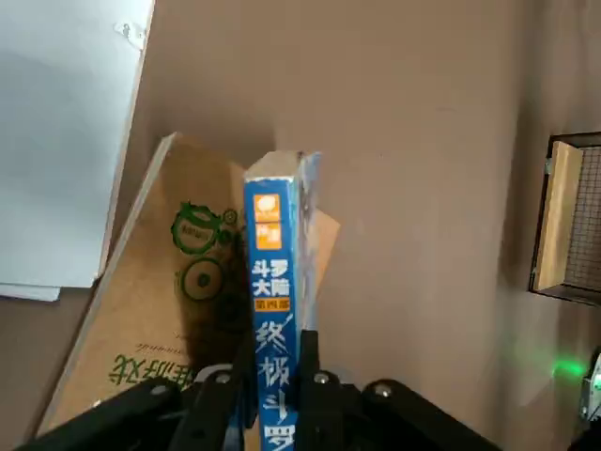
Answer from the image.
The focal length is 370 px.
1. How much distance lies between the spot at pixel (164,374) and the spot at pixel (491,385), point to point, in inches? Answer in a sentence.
The spot at pixel (491,385) lies at a distance from the spot at pixel (164,374) of about 24 inches.
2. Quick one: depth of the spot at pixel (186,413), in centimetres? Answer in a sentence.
Looking through the camera, the spot at pixel (186,413) is about 9 centimetres away.
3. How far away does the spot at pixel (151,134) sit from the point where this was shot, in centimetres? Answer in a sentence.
The estimated depth of the spot at pixel (151,134) from the camera is 24 centimetres.
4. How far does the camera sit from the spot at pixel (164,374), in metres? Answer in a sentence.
The camera sees the spot at pixel (164,374) at a depth of 0.24 metres.
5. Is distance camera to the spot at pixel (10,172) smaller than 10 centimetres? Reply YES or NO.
NO.
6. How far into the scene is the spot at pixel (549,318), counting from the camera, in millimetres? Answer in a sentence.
From where the picture was taken, the spot at pixel (549,318) is about 790 millimetres away.
